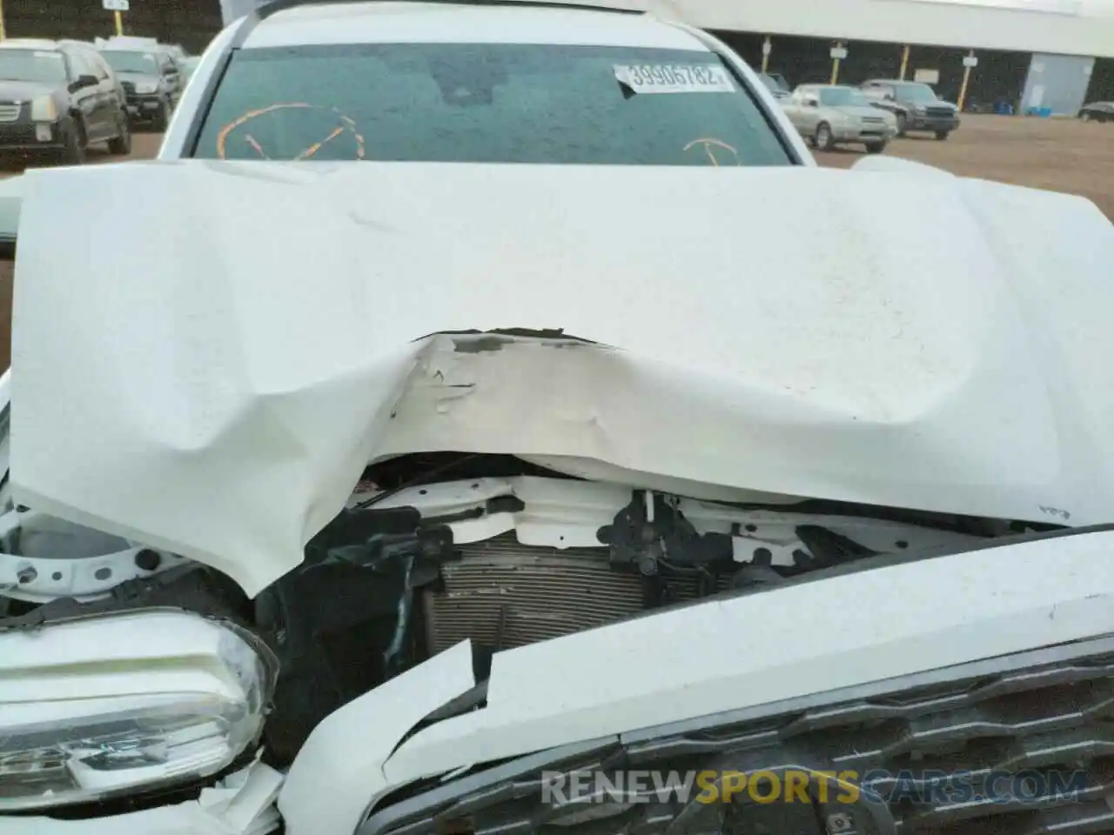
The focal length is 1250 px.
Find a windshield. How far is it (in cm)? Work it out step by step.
Position in the image: (489, 106)
Opposite edges: (213, 102), (766, 119)
Span in the image = sqrt((766 - 213)**2 + (119 - 102)**2) = 553 px
Physical span ~ 126.6 cm
Distance = focal length * physical span / span in the image = 1250 * 126.6 / 553 = 286.2 cm
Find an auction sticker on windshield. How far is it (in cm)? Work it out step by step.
Position in the image: (674, 76)
Opposite edges: (615, 75), (733, 83)
Span in the image = sqrt((733 - 615)**2 + (83 - 75)**2) = 118 px
Physical span ~ 28.3 cm
Distance = focal length * physical span / span in the image = 1250 * 28.3 / 118 = 299.8 cm
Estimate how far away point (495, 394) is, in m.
2.046
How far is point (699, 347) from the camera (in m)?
2.055
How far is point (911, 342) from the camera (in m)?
2.099
